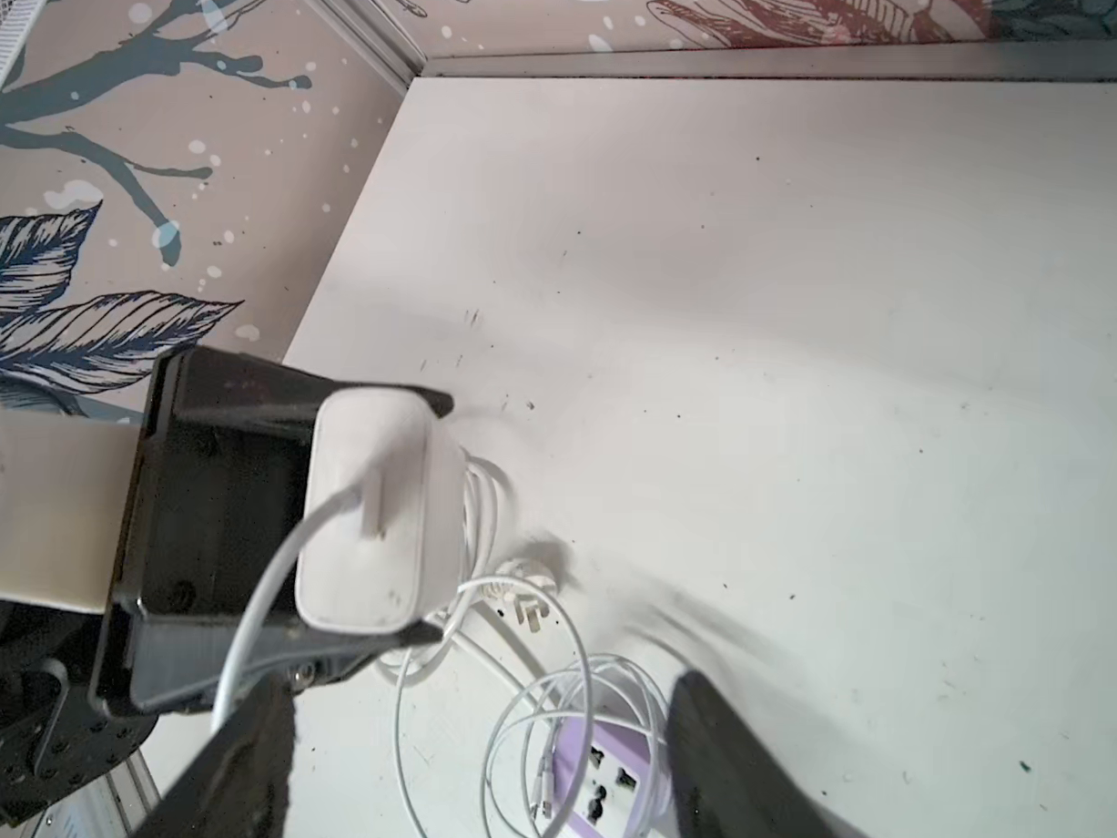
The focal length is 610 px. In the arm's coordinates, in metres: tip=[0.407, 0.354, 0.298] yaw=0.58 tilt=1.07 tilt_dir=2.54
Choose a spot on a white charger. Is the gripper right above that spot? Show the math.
White charger: at (380, 562)
Where the gripper would land: (805, 690)
Offset right in the image ≈ -0.028 m
Offset up in the image ≈ 0.023 m
Image right, in the arm's axes = (cos(yaw), sin(yaw)) = (cos(0.58), sin(0.58)) = (0.836, 0.548)
Image up, in the arm's axes = (-sin(yaw), cos(yaw)) = (-0.548, 0.836)
Move = offset right * image right + offset up * image up = -0.028 * (0.836, 0.548) + 0.023 * (-0.548, 0.836) = (-0.036, 0.004) m
Target = tip + move = (0.407, 0.354) + (-0.036, 0.004) = (0.371, 0.358) m
Distance to move = sqrt((-0.036)^2 + 0.004^2) = 0.036 m
Lined up (within 0.02 m)? 0.036 >= 0.02, so no
